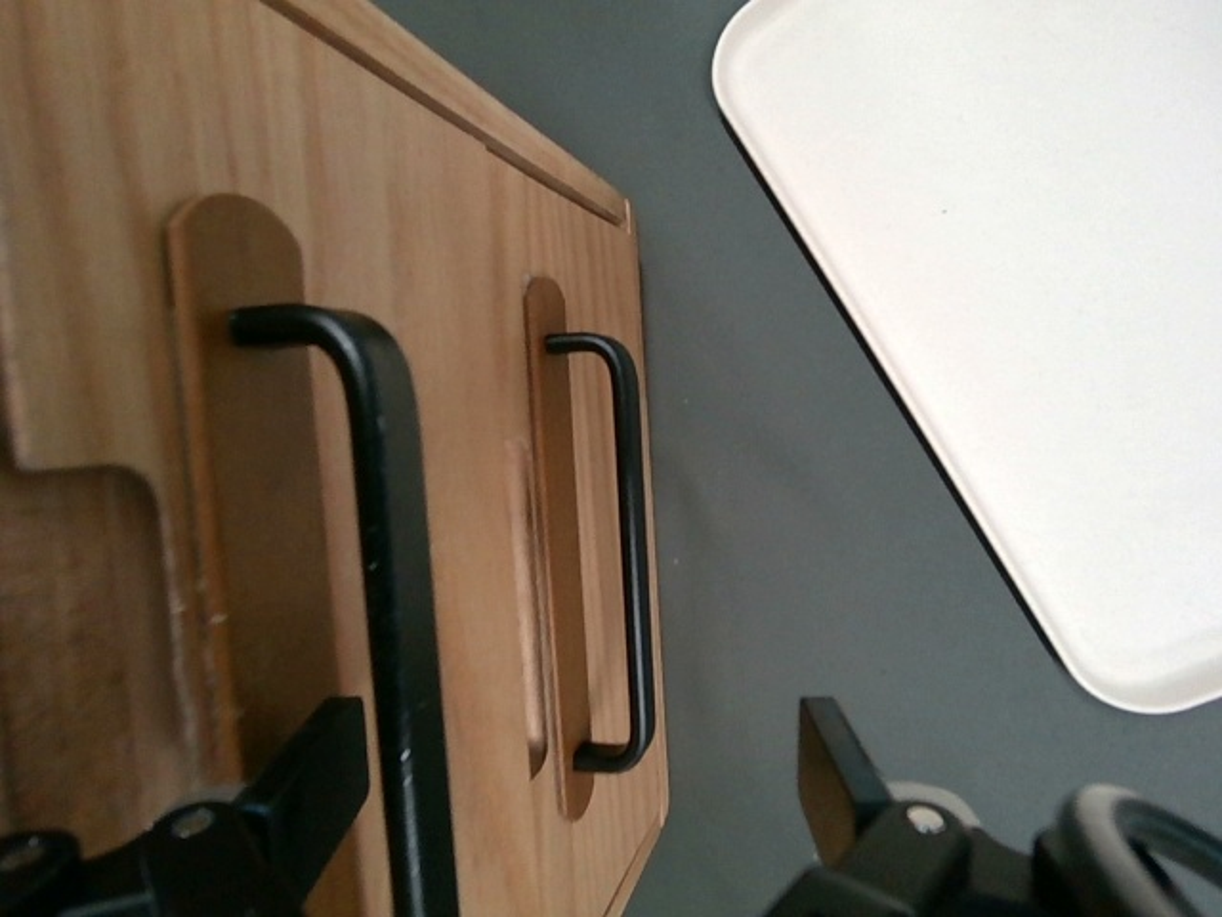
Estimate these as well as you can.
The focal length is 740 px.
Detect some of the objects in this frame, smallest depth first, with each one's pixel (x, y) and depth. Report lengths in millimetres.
wooden cabinet: [172, 606]; 122 mm
white tray: [1014, 207]; 337 mm

